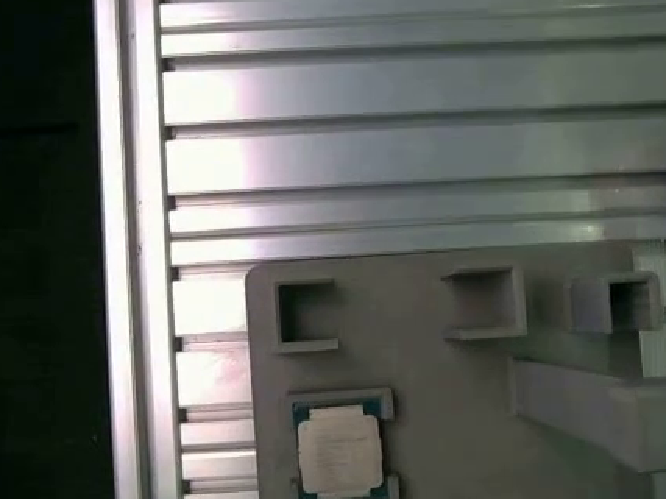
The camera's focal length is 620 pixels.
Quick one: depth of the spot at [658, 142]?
14.4 inches
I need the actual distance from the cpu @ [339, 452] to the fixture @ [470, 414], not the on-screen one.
3.0 inches
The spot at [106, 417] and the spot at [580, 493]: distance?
38.9 inches
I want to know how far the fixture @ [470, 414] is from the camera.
13.3 inches
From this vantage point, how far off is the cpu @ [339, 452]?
12.5 inches
